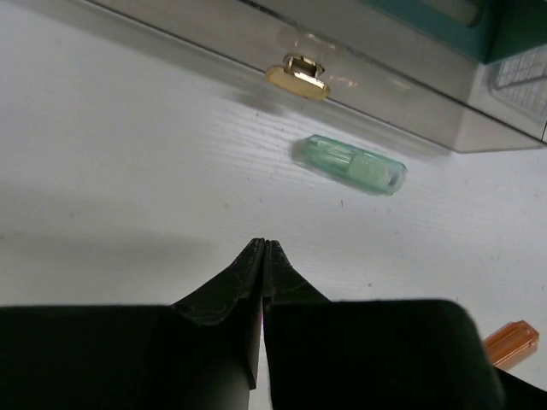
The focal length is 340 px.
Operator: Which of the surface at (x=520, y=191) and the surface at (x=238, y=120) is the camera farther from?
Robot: surface at (x=520, y=191)
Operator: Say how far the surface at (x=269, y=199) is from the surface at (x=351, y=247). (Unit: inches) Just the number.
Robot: 3.1
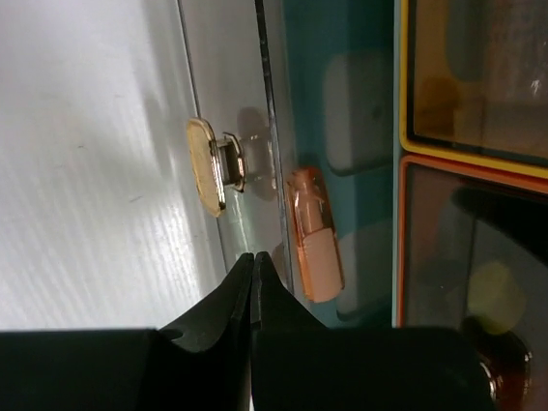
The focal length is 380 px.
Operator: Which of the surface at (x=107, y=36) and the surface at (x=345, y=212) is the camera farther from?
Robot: surface at (x=345, y=212)
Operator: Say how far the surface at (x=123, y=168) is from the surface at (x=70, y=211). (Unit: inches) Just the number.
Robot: 1.2
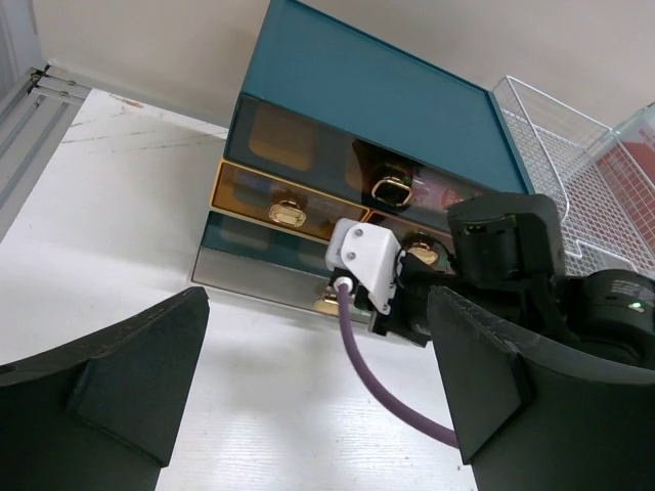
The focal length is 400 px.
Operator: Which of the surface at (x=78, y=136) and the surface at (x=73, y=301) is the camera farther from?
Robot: surface at (x=78, y=136)
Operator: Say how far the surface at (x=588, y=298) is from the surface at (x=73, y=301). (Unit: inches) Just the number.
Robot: 18.0
